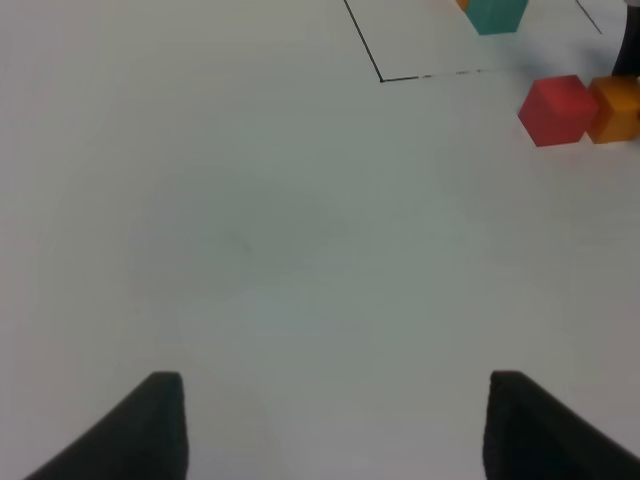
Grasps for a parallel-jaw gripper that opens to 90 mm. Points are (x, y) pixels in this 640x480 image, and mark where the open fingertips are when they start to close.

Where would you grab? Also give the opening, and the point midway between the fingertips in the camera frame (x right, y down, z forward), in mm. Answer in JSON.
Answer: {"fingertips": [[512, 105], [586, 143]], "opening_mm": 70, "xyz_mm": [203, -83, 440]}

